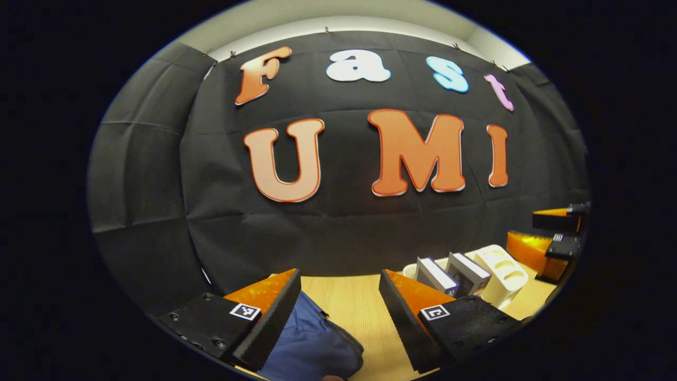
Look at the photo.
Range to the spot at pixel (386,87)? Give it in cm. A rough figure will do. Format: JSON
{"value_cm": 48}
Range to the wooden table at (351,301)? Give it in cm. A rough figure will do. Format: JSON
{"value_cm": 50}
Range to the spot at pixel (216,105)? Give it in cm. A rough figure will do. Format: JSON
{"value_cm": 52}
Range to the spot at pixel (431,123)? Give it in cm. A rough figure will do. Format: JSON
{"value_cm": 48}
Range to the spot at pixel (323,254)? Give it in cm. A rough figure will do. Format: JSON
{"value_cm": 64}
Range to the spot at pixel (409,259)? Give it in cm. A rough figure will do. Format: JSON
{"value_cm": 61}
